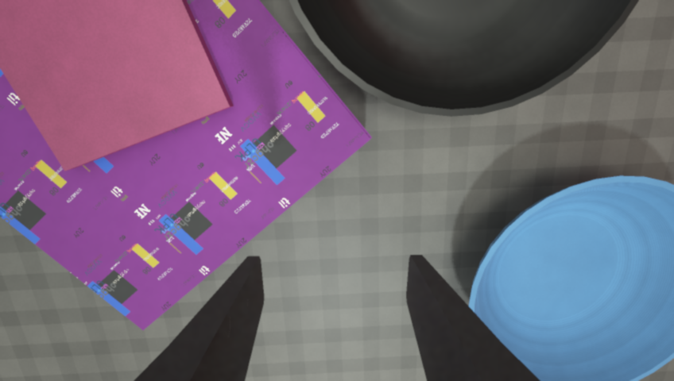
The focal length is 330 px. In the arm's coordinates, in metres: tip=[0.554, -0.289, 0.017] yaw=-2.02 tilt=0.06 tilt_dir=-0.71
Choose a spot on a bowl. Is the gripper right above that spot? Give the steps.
Bowl: pixel (585, 282)
Where the gripper would land: (332, 190)
Error right in the image ~ 0.158 m
Error up in the image ~ -0.061 m
Image right, in the arm's axes = (cos(yaw), sin(yaw)) = (cos(-2.02), sin(-2.02)) = (-0.434, -0.901)
Image up, in the arm's axes = (-sin(yaw), cos(yaw)) = (0.901, -0.434)
Move = error right * image right + error up * image up = 0.158 * (-0.434, -0.901) + (-0.061) * (0.901, -0.434) = (-0.124, -0.116) m
Target = tip + move = (0.554, -0.289) + (-0.124, -0.116) = (0.430, -0.405) m
Distance to move = sqrt((-0.124)**2 + (-0.116)**2) = 0.170 m
Lined up (within 0.02 m)? 0.170 >= 0.02, so no
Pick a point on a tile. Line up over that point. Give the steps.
Tile: pixel (107, 71)
Where the gripper would land: (332, 190)
Error right in the image ~ -0.092 m
Error up in the image ~ 0.063 m
Image right, in the arm's axes = (cos(yaw), sin(yaw)) = (cos(-2.02), sin(-2.02)) = (-0.434, -0.901)
Image up, in the arm's axes = (-sin(yaw), cos(yaw)) = (0.901, -0.434)
Move = error right * image right + error up * image up = -0.092 * (-0.434, -0.901) + 0.063 * (0.901, -0.434) = (0.097, 0.056) m
Target = tip + move = (0.554, -0.289) + (0.097, 0.056) = (0.651, -0.233) m
Distance to move = sqrt(0.097**2 + 0.056**2) = 0.112 m
Lined up to begin with (within 0.02 m)? 0.112 >= 0.02, so no
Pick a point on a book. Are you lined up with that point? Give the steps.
Book: pixel (183, 175)
Where the gripper would land: (332, 190)
Error right in the image ~ -0.070 m
Error up in the image ~ 0.018 m
Image right, in the arm's axes = (cos(yaw), sin(yaw)) = (cos(-2.02), sin(-2.02)) = (-0.434, -0.901)
Image up, in the arm's axes = (-sin(yaw), cos(yaw)) = (0.901, -0.434)
Move = error right * image right + error up * image up = -0.070 * (-0.434, -0.901) + 0.018 * (0.901, -0.434) = (0.047, 0.055) m
Target = tip + move = (0.554, -0.289) + (0.047, 0.055) = (0.601, -0.234) m
Distance to move = sqrt(0.047**2 + 0.055**2) = 0.072 m
Lined up (within 0.02 m)? 0.072 >= 0.02, so no
